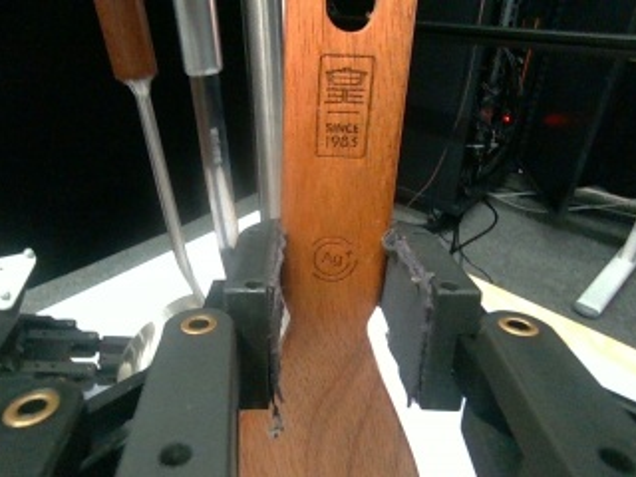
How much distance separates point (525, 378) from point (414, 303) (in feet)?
0.08

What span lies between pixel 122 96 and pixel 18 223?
0.45 metres

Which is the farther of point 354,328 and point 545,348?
point 354,328

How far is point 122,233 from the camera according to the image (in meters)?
1.35

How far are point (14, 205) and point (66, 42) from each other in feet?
1.45

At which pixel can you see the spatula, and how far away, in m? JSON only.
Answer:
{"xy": [342, 189], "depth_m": 0.094}

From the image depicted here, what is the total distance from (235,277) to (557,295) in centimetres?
153.0

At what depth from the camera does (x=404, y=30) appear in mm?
85

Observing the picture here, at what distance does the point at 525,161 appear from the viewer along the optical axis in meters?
1.92

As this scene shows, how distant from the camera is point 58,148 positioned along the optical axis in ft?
3.62

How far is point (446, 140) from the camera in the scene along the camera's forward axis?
1.50m

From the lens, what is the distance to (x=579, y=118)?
1455mm

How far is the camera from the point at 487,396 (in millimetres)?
71

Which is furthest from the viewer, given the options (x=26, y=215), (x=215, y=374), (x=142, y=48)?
(x=26, y=215)

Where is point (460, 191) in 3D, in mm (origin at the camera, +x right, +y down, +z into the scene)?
(539, -178, 1682)

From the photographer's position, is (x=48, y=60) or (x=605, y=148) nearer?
(x=48, y=60)

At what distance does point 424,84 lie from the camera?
147.9 cm

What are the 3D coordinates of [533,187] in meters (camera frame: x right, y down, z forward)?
(0.897, -0.211, 1.858)
